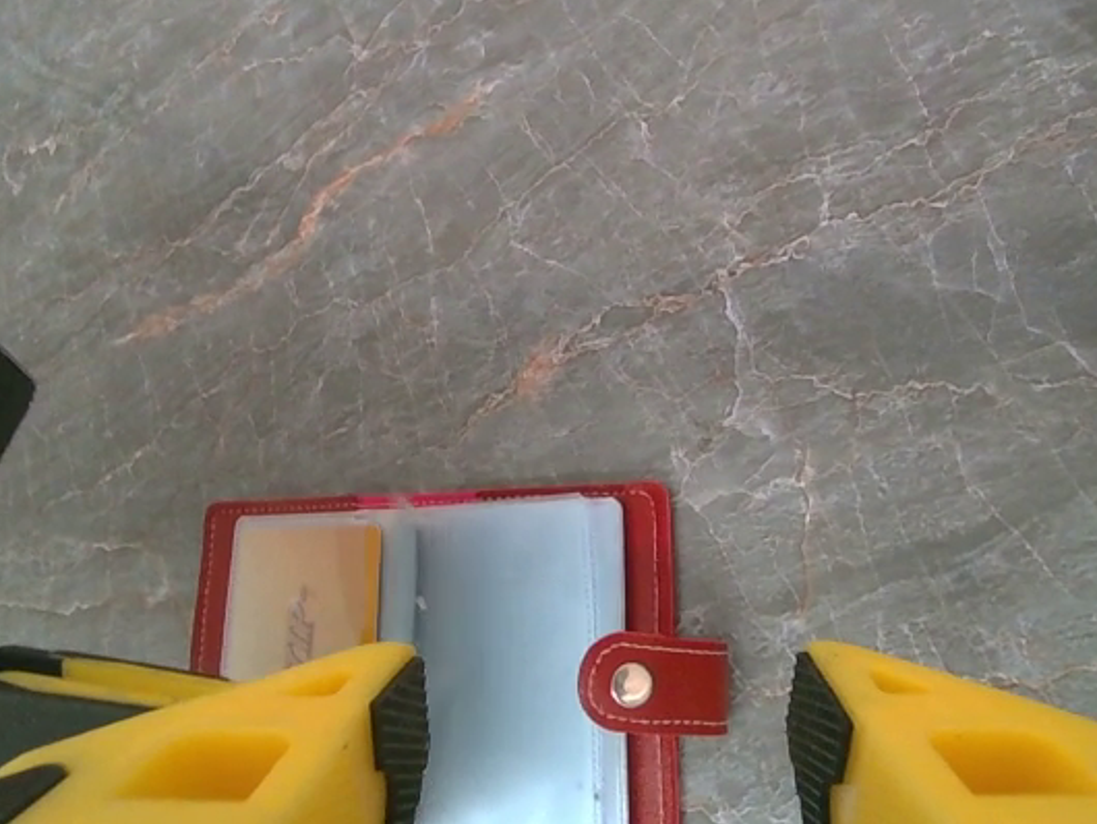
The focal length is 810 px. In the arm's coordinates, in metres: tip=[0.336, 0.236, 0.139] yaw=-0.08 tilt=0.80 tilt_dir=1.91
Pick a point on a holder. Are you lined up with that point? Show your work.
Holder: at (653, 578)
Where the gripper would land if lowered vertically: (796, 631)
Offset right in the picture ≈ -0.035 m
Offset up in the picture ≈ 0.013 m
Picture right, in the arm's axes = (cos(yaw), sin(yaw)) = (cos(-0.08), sin(-0.08)) = (0.997, -0.080)
Picture up, in the arm's axes = (-sin(yaw), cos(yaw)) = (0.080, 0.997)
Move = offset right × picture right + offset up × picture up = -0.035 × (0.997, -0.080) + 0.013 × (0.080, 0.997) = (-0.034, 0.016) m
Goal = tip + move = (0.336, 0.236) + (-0.034, 0.016) = (0.302, 0.252) m
Length of the move = √((-0.034)² + 0.016²) = 0.038 m
Lined up (within 0.02 m)? 0.038 ≥ 0.02, so no
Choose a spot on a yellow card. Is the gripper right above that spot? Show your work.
Yellow card: at (311, 599)
Where the gripper would land if lowered vertically: (796, 631)
Offset right in the picture ≈ -0.144 m
Offset up in the picture ≈ 0.008 m
Picture right, in the arm's axes = (cos(yaw), sin(yaw)) = (cos(-0.08), sin(-0.08)) = (0.997, -0.080)
Picture up, in the arm's axes = (-sin(yaw), cos(yaw)) = (0.080, 0.997)
Move = offset right × picture right + offset up × picture up = -0.144 × (0.997, -0.080) + 0.008 × (0.080, 0.997) = (-0.143, 0.019) m
Goal = tip + move = (0.336, 0.236) + (-0.143, 0.019) = (0.193, 0.255) m
Length of the move = √((-0.143)² + 0.019²) = 0.144 m
Lined up (within 0.02 m)? 0.144 ≥ 0.02, so no
